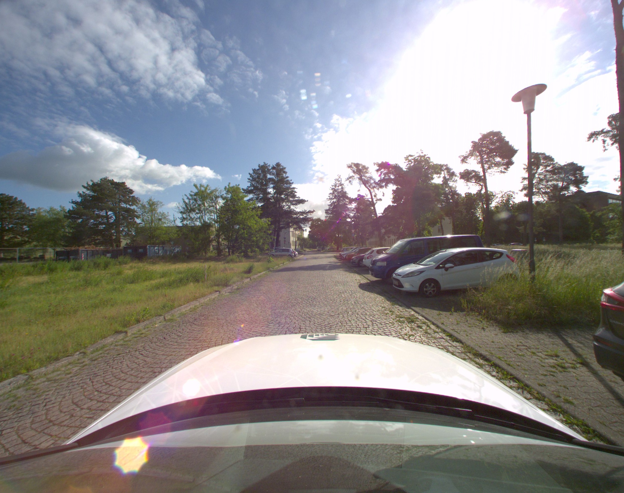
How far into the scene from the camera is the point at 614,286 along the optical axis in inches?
88.1

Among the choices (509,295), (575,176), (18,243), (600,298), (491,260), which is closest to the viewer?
(600,298)

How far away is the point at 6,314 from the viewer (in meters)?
5.64

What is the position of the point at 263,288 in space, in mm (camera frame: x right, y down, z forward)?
(-2096, 1691, 9240)

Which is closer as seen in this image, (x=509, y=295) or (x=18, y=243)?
(x=509, y=295)

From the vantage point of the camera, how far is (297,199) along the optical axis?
55.7 metres

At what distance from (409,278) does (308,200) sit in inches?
1948

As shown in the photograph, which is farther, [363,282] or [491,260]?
[363,282]

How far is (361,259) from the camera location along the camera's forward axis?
1808cm

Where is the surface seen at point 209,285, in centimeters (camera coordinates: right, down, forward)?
(-408, 152, 887)

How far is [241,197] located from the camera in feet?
101

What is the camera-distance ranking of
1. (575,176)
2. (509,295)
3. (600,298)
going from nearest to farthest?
(600,298) → (509,295) → (575,176)

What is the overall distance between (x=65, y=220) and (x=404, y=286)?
8101 cm

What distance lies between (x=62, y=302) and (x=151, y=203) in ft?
205

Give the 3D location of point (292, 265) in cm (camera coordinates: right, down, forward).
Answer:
(-215, 179, 2089)

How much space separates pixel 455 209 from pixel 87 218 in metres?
85.9

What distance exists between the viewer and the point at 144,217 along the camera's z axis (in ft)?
177

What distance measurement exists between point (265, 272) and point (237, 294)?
7.33 m

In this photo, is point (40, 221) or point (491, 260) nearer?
point (491, 260)

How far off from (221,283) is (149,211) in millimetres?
58437

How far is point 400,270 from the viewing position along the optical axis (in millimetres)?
7989

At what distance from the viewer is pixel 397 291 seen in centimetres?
814

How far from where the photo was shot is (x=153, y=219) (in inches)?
2224
